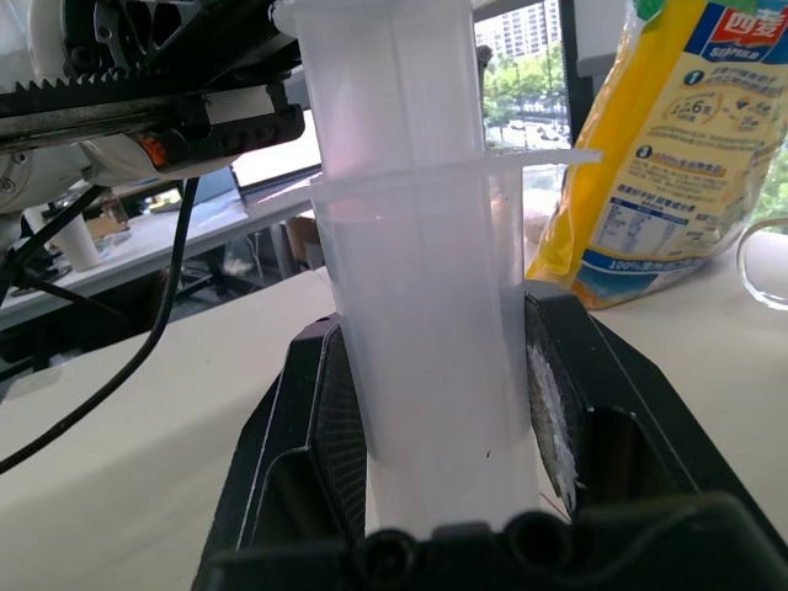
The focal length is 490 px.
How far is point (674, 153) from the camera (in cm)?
30.8
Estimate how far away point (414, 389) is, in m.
0.08
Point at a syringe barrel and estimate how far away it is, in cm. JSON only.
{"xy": [419, 308], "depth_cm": 7.9}
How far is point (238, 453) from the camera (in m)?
0.06
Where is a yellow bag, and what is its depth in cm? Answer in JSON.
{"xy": [665, 147], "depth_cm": 30.8}
